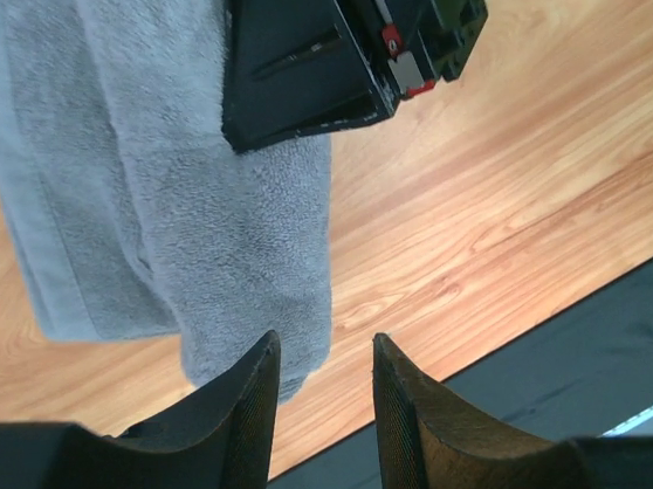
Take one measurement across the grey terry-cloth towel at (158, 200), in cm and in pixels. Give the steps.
Real size ≈ 14.0 cm
Endpoints: (1, 200), (328, 200)
Size in the image = 328 - 1 = 327 px
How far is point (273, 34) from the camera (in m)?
0.14
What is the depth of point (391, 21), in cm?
10.8
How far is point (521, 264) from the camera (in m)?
0.28
